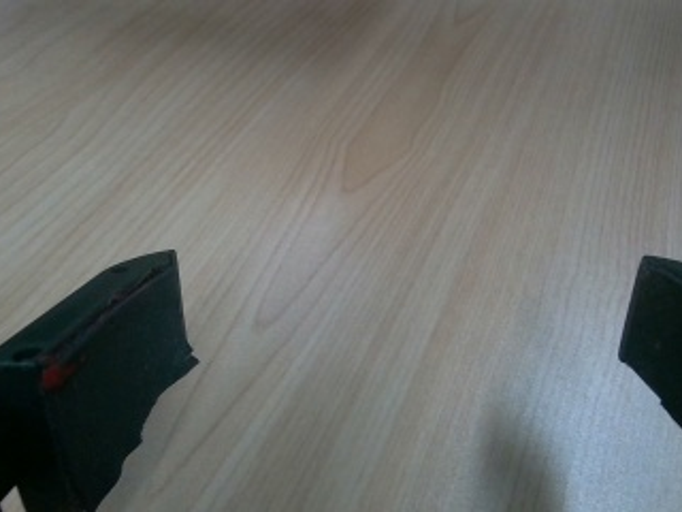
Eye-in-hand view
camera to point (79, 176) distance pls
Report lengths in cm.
around 18.2cm
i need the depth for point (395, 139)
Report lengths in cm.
around 18.4cm
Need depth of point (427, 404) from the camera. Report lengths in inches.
around 4.8in
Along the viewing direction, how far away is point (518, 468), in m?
around 0.112m
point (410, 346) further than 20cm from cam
no
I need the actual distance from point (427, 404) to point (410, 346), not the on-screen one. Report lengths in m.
around 0.017m
